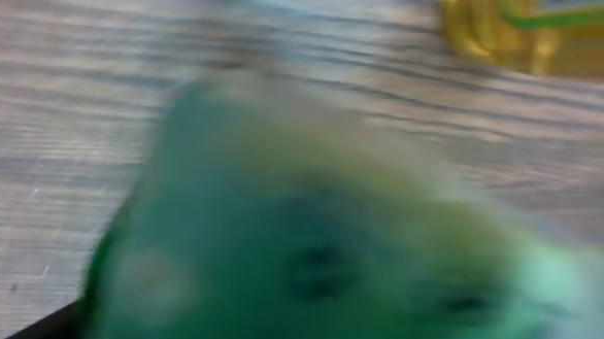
Moving straight along its axis, the tool tip reaches the level of the yellow bottle after 3.1 cm.
Aiming the end effector at the yellow bottle requires, in the camera image, a move up.
The lateral offset of the yellow bottle from the gripper fingertips is 7.2 cm to the right.
